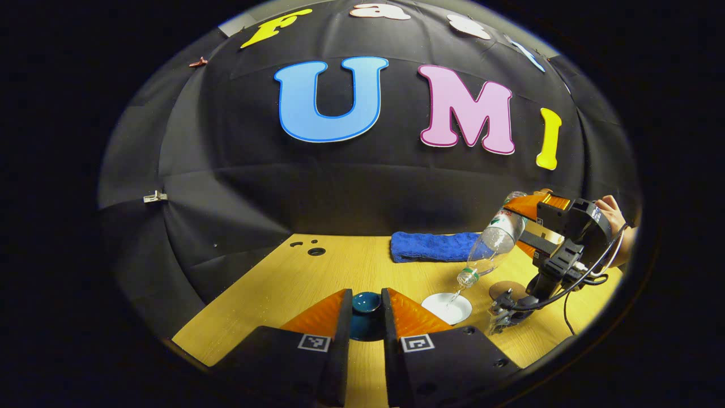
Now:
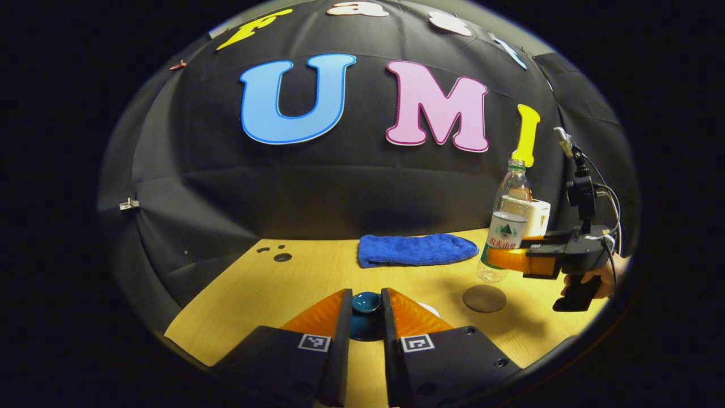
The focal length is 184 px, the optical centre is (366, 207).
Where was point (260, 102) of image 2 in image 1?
[298, 102]
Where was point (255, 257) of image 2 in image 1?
[288, 251]
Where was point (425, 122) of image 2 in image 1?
[456, 125]
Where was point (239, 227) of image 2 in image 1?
[272, 222]
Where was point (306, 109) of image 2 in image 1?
[344, 110]
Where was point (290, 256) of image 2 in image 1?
[323, 250]
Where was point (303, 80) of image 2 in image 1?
[339, 81]
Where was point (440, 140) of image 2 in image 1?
[471, 143]
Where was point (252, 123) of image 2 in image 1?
[291, 121]
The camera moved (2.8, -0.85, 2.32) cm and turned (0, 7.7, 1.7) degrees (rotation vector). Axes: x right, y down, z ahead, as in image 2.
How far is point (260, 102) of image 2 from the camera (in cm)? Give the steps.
Match in image 1: (298, 102)
Lens distortion: too large to triangulate
Estimated depth ≈ 33.9 cm
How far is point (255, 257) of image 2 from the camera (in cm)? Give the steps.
Match in image 1: (288, 251)
Lens distortion: too large to triangulate
Estimated depth ≈ 45.6 cm
